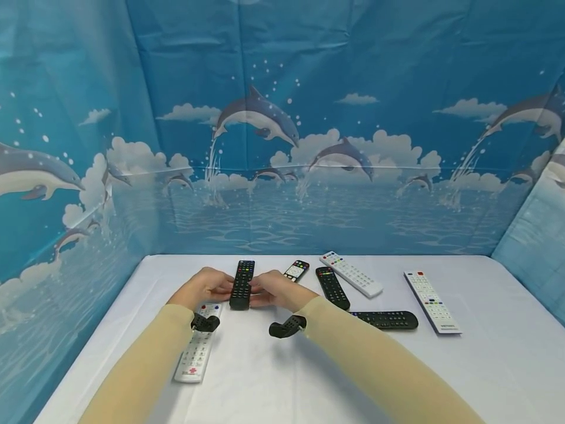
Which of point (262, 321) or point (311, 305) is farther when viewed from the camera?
point (262, 321)

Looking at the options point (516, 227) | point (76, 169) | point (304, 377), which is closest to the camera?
point (76, 169)

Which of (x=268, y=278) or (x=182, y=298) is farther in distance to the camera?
(x=268, y=278)

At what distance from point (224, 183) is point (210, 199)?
60 mm

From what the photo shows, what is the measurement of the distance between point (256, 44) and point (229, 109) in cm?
14.4

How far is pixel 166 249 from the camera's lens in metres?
0.804

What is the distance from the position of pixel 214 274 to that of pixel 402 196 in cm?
49.9

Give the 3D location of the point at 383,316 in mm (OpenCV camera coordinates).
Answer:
(217, 252, 615)

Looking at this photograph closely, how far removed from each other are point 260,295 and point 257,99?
1.592 ft

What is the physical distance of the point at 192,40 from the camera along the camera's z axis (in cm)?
51.3

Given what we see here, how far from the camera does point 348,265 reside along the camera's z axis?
752mm

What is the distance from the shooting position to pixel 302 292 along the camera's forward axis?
20.71 inches

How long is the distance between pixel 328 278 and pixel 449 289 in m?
0.295

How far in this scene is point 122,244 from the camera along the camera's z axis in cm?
64.9

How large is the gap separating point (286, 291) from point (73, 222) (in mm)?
409

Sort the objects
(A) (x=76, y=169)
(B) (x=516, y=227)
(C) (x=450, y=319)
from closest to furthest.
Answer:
(A) (x=76, y=169), (C) (x=450, y=319), (B) (x=516, y=227)

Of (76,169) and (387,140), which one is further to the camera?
(387,140)

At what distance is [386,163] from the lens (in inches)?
25.97

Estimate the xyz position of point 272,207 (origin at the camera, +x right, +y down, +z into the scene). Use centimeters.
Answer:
(-2.8, -1.2, 74.6)

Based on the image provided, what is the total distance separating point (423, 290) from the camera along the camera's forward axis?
67.1cm

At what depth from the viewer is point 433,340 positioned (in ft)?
1.898

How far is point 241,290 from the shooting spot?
67.1 centimetres

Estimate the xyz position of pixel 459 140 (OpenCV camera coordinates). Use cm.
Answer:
(38.3, -17.2, 62.4)
